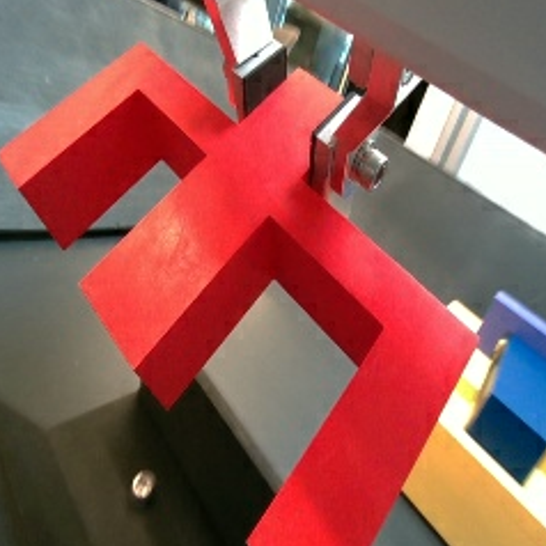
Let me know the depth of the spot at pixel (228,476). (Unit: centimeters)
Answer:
Roughly 16.9 cm.
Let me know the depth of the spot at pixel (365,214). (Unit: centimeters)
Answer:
Roughly 57.5 cm.
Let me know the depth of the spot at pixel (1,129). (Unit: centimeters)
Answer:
Roughly 27.2 cm.
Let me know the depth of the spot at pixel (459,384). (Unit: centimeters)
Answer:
Roughly 29.6 cm.
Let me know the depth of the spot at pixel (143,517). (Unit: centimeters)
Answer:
Roughly 16.8 cm.
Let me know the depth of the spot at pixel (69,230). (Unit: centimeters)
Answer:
Roughly 14.8 cm.
